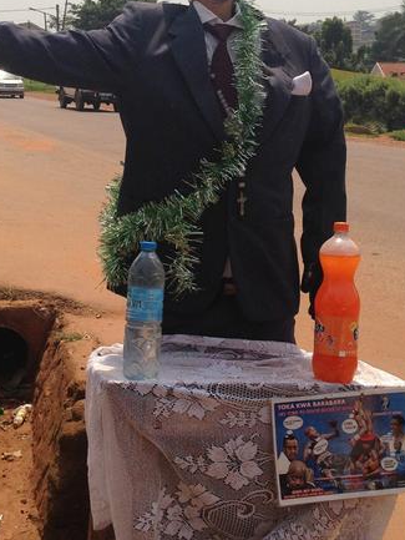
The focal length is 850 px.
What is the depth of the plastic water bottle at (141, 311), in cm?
235.7
